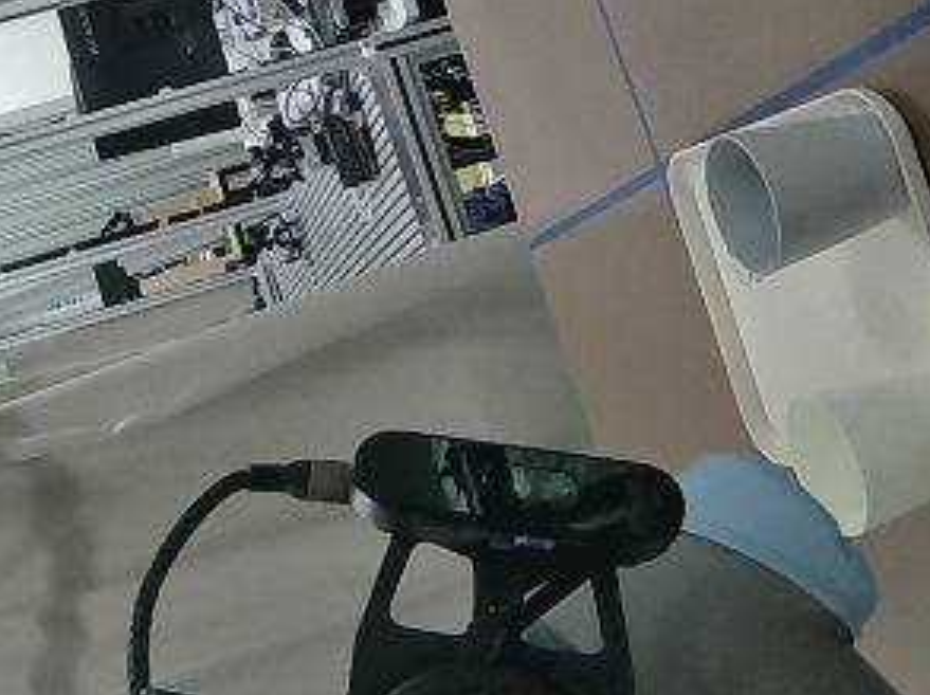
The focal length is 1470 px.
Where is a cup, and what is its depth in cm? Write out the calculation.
Position in the image: (798, 188)
Edges: (716, 215), (893, 155)
Apparent size = √((893 - 716)² + (215 - 155)²) = 187 px
True size ≈ 9.4 cm
Distance from the camera = focal length · true size / apparent size = 1470 · 9.4 / 187 = 73.9 cm
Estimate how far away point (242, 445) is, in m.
2.011
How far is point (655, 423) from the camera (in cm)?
125.6
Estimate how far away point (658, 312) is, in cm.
117.3
